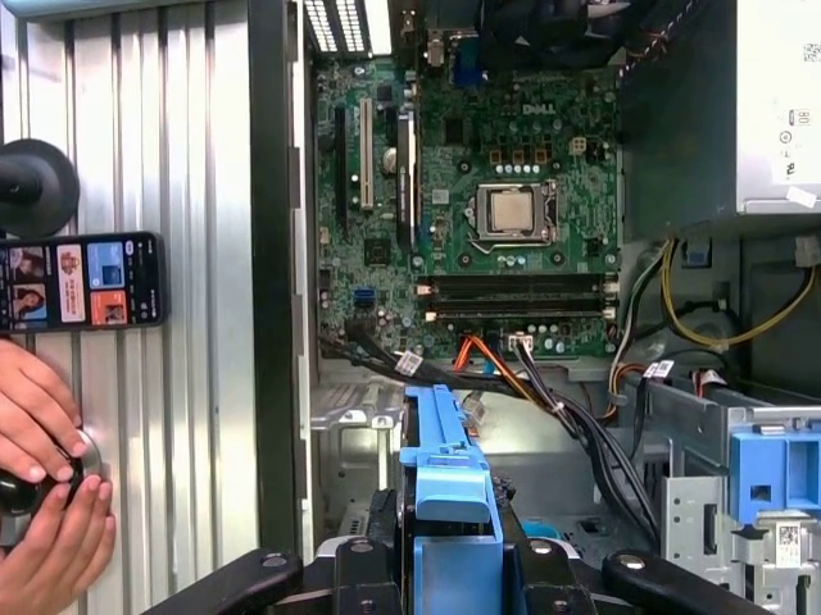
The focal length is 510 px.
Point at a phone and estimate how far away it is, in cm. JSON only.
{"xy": [72, 282], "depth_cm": 41.9}
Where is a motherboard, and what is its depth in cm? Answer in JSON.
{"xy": [468, 210], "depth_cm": 40.8}
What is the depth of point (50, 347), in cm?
43.4
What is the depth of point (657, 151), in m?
0.362
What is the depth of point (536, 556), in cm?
10.6
